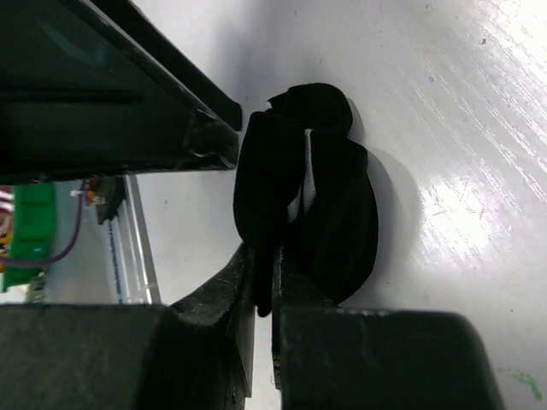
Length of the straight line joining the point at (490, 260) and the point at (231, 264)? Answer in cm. About 7.5 centimetres
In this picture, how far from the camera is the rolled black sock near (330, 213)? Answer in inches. About 4.8 inches
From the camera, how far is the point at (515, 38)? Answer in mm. About 87 millimetres
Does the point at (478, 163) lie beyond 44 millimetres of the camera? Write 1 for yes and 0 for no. 1
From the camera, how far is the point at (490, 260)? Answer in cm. About 9.1 centimetres
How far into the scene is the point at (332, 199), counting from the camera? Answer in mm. About 122 millimetres
